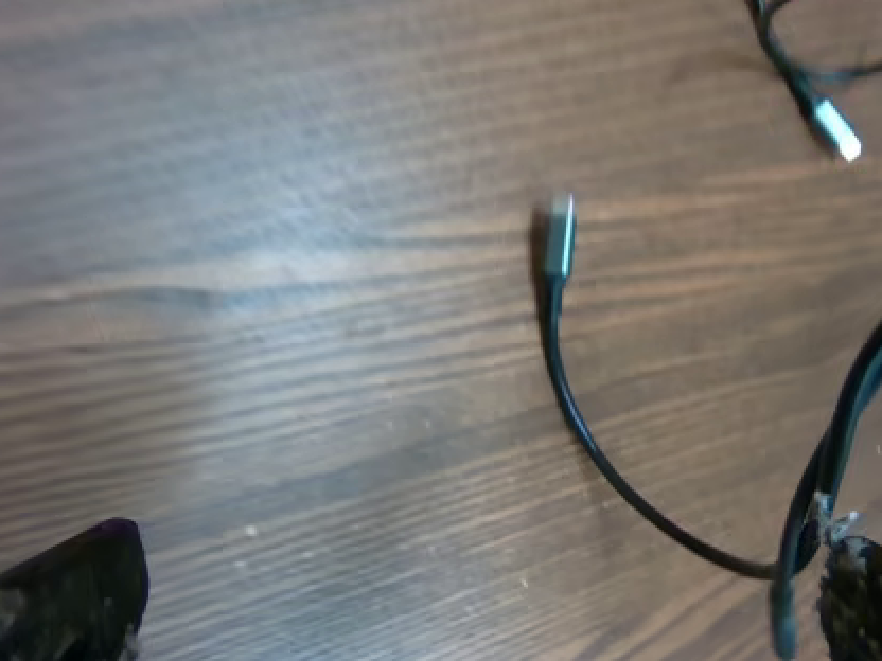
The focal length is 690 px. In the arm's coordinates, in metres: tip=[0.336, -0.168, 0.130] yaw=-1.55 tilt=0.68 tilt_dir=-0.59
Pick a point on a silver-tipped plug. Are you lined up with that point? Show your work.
Silver-tipped plug: at (558, 263)
Spot straight below the gripper: (313, 456)
Error right in the image ≈ 0.087 m
Error up in the image ≈ 0.068 m
Image right, in the arm's axes = (cos(yaw), sin(yaw)) = (cos(-1.55), sin(-1.55)) = (0.021, -1.000)
Image up, in the arm's axes = (-sin(yaw), cos(yaw)) = (1.000, 0.021)
Move = error right × image right + error up × image up = 0.087 × (0.021, -1.000) + 0.068 × (1.000, 0.021) = (0.070, -0.086) m
New position = tip + move = (0.336, -0.168) + (0.070, -0.086) = (0.406, -0.254) m
Length of the move = √(0.070² + (-0.086)²) = 0.111 m
Lined up (within 0.02 m)? 0.111 ≥ 0.02, so no
